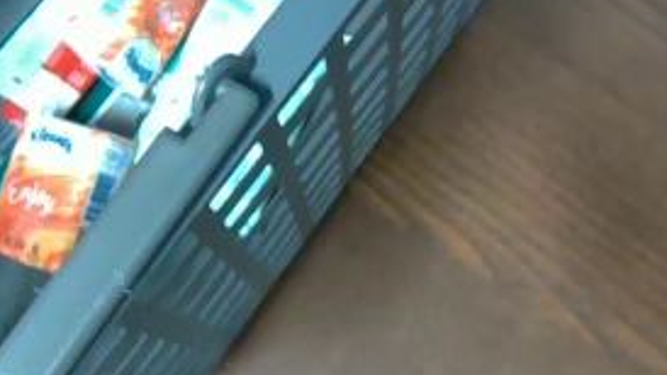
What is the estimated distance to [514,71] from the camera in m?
0.496

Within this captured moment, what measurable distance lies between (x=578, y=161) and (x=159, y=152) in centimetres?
33.7

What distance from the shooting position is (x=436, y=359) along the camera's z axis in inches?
17.51

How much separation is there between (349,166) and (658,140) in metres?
0.199

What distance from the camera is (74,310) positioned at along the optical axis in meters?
0.186

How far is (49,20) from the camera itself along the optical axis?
489 millimetres

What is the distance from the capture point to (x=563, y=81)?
0.490 m

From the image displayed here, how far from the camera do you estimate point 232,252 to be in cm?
31.5

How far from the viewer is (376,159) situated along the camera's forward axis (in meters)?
0.487

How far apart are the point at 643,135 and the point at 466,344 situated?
0.565ft

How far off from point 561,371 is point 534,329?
1.11 inches

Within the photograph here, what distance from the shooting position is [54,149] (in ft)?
1.397

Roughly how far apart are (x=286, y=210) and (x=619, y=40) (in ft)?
0.888

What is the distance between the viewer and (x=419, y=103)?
0.496 meters

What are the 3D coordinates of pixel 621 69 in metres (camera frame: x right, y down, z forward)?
(0.184, -0.076, 0.489)

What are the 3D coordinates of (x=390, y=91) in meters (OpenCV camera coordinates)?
(0.030, -0.048, 0.403)

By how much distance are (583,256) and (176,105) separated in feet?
0.804

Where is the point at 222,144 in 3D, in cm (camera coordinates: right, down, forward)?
(-2.5, -1.0, 19.4)
